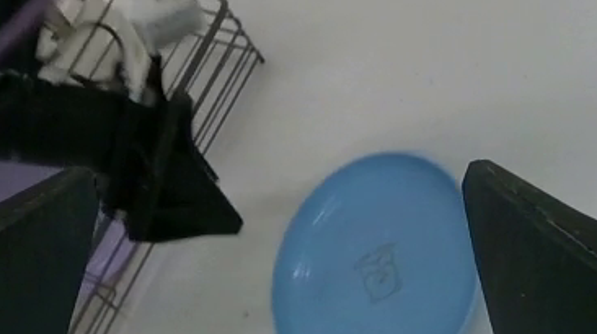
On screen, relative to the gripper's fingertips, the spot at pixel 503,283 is lower.
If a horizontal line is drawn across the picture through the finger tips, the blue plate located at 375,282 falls below it.
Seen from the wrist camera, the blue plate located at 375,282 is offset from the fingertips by 7 cm right.
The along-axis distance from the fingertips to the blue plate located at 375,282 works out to 13 cm.
